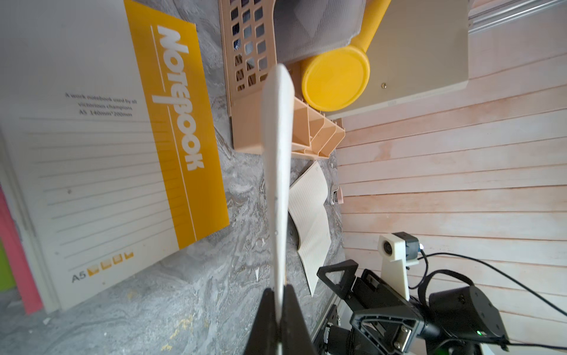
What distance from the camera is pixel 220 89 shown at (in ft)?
0.948

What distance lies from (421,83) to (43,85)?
1.450 feet

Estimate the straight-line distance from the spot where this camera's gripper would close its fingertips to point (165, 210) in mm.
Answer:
140

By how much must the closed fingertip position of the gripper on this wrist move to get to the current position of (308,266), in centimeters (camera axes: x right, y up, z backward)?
(7.3, -14.6, -39.7)

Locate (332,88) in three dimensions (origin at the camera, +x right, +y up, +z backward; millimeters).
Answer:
(78, 127, -290)

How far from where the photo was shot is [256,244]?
0.333 metres

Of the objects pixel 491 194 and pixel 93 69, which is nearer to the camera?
pixel 93 69

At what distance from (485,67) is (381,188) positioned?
43.5cm

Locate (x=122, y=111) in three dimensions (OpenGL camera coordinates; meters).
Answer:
(-0.130, 0.054, -0.166)

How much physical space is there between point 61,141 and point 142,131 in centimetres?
5.2

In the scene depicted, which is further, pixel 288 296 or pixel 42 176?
pixel 42 176

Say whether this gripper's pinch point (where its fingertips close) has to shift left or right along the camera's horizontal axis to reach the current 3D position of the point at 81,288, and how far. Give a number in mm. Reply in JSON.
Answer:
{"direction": "left", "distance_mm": 134}

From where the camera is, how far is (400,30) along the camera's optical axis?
12.78 inches

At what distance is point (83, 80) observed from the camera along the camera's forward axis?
5.80 inches

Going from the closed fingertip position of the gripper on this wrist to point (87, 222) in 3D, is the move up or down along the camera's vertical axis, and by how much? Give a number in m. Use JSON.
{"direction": "up", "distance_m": 0.023}

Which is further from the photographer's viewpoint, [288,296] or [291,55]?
[291,55]

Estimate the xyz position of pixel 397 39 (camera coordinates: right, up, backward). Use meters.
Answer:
(0.197, 0.220, -0.329)

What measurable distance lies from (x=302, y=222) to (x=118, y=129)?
0.385 meters

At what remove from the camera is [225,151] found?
0.943ft

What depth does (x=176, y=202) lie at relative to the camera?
0.634ft

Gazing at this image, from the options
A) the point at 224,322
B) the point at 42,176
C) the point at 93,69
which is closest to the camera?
the point at 42,176

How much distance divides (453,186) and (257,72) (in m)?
0.713

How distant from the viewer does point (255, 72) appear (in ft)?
0.888

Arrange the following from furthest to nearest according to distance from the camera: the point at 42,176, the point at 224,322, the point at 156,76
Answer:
the point at 224,322
the point at 156,76
the point at 42,176

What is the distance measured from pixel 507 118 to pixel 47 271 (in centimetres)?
93.6

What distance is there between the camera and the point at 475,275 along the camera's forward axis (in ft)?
2.052

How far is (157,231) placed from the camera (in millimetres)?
179
